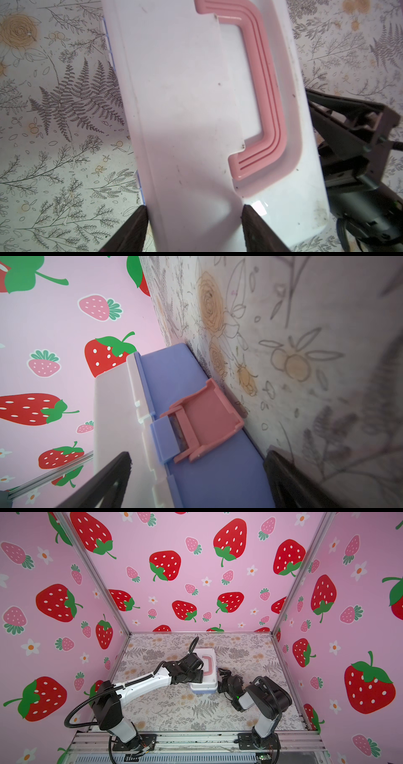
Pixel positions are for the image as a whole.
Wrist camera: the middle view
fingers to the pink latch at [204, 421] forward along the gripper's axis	3.2 centimeters
